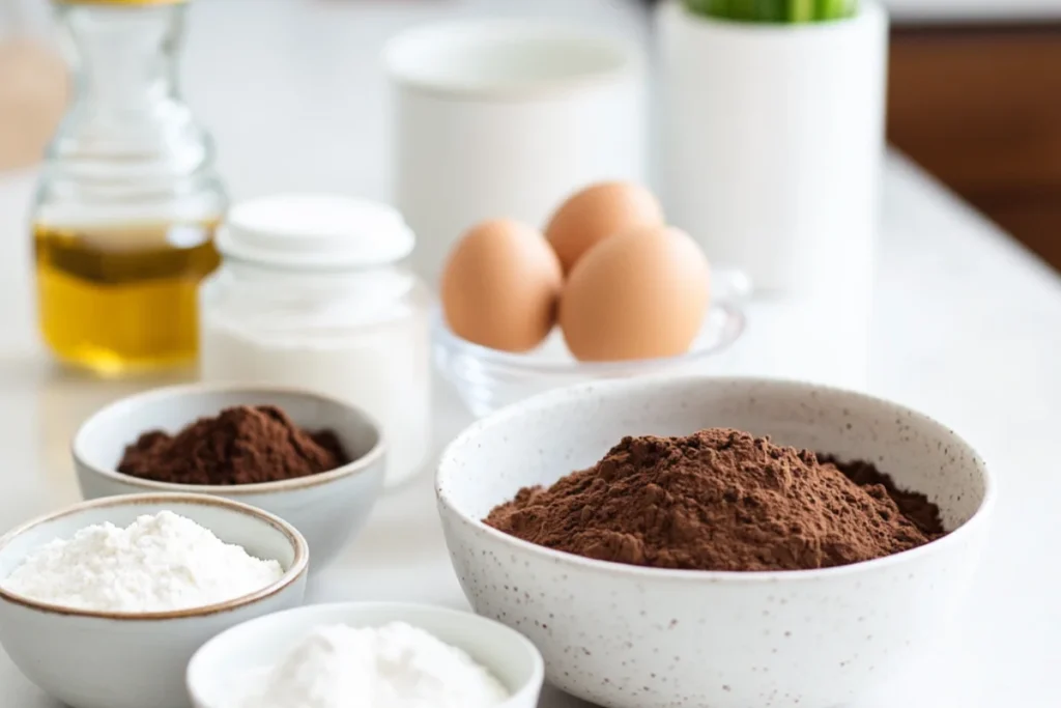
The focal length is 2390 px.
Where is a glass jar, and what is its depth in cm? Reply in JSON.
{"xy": [324, 312], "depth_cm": 86.0}
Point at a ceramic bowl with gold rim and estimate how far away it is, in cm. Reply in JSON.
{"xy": [283, 498], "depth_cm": 74.8}
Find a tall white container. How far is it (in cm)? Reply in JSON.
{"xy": [506, 124], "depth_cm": 99.3}
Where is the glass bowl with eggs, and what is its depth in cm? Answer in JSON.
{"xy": [579, 300], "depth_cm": 86.2}
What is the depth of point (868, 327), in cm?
103.1
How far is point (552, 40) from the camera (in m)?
1.08
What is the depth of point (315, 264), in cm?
84.3
